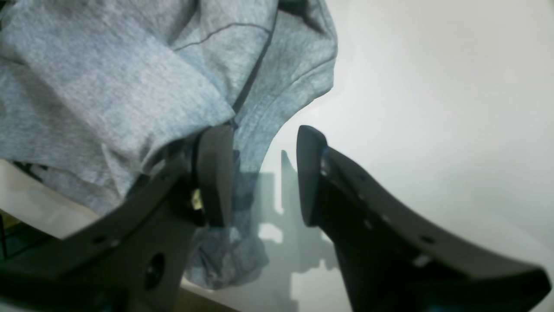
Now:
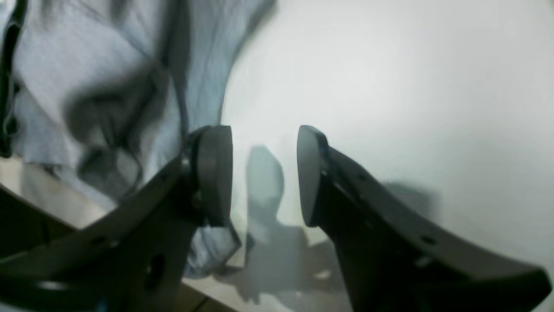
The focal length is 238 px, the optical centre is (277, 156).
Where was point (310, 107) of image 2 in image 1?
hidden
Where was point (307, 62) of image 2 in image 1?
[347, 141]
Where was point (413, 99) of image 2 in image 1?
[405, 186]
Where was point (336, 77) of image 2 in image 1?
[364, 158]
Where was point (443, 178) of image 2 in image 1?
hidden
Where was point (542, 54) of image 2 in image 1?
[470, 178]
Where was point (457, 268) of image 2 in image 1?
on the gripper
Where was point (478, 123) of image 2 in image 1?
[434, 208]
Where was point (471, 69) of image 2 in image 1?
[438, 177]
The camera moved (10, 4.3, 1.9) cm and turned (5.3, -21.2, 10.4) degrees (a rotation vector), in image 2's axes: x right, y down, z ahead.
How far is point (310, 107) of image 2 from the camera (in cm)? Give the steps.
Same point in image 1: hidden, so can't triangulate
Depth by eye ≈ 13.9 cm
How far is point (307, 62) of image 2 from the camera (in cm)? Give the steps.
Same point in image 1: (347, 141)
Lens distortion: small
Without the rotation = (347, 141) rotated by (-5.3, 21.2, -10.4) degrees = (456, 138)
Disparity in x = 456 - 307 = 149 px
Pixels from centre = 456 - 277 = 179 px
Depth = (focal length · move right - pixels from centre · move ahead) / disparity = (238 · 10 - 179 · 1.9) / 149 = (2380 - 340.1) / 149 = 2039.9 / 149 = 13.7 cm
